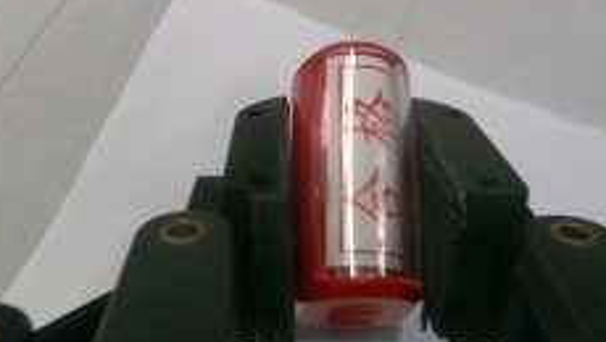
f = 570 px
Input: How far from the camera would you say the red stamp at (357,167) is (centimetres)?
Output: 9.9
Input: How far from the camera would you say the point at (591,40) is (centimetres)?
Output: 16.1
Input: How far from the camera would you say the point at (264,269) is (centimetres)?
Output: 8.6
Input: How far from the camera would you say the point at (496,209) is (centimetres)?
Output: 8.2
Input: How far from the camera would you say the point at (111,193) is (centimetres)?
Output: 13.5
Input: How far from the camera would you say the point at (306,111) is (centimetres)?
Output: 10.7
